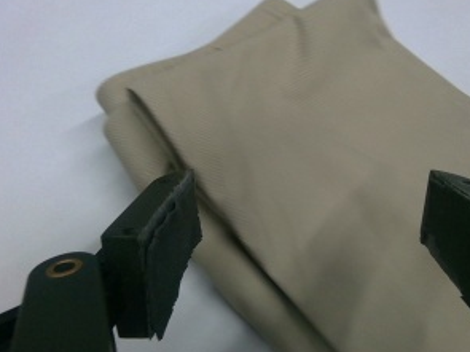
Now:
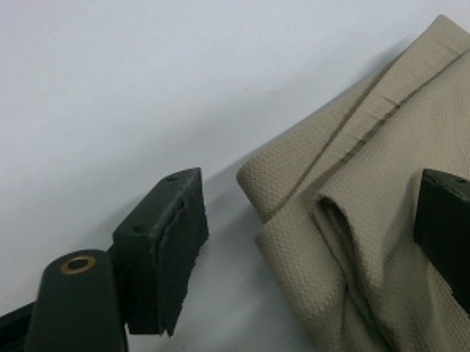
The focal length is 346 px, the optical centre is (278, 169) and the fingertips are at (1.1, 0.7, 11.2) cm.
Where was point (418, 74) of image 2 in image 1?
[248, 33]
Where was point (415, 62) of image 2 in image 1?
[248, 26]
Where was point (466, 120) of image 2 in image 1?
[287, 62]
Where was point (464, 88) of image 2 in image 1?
[284, 40]
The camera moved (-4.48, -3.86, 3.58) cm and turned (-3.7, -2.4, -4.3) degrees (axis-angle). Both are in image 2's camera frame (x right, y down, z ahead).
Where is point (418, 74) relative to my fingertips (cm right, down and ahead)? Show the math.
In image 1: (248, 33)
Lens distortion: small
Without the rotation = (248, 33) rotated by (3.7, 2.4, 4.3) degrees = (273, 5)
Shift in x = 273 - 418 = -145 px
Pixels from centre = 273 - 278 = -5 px
Depth = (focal length * move right - pixels from centre * move ahead) / shift = (346 * (-4.48) - (-5) * 3.58) / (-145) = (-1550.08 - (-17.9)) / (-145) = -1532.18 / (-145) = 10.6 cm
Right of the camera = (x - centre x) * depth / focal length = (418 - 278) * 10.6 / 346 = 4.3 cm
Down from the camera = (y - centre y) * depth / focal length = (74 - 169) * 10.6 / 346 = -2.9 cm
Offset = (right, down, depth) - fingertips = (4.3, -2.9, 10.6) - (1.1, 0.7, 11.2) = (3.2, -3.6, -0.6) cm
Is that point where the fingertips would close? no
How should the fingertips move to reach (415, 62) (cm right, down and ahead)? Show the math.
In image 1: (248, 26)
Lens distortion: small
Without the rotation = (248, 26) rotated by (3.7, 2.4, 4.3) degrees = (274, -2)
Shift in x = 274 - 415 = -141 px
Pixels from centre = 274 - 278 = -4 px
Depth = (focal length * move right - pixels from centre * move ahead) / shift = (346 * (-4.48) - (-4) * 3.58) / (-141) = (-1550.08 - (-14.32)) / (-141) = -1535.76 / (-141) = 10.9 cm
Right of the camera = (x - centre x) * depth / focal length = (415 - 278) * 10.9 / 346 = 4.3 cm
Down from the camera = (y - centre y) * depth / focal length = (62 - 169) * 10.9 / 346 = -3.4 cm
Offset = (right, down, depth) - fingertips = (4.3, -3.4, 10.9) - (1.1, 0.7, 11.2) = (3.2, -4.1, -0.3) cm
Is that point where the fingertips would close? no
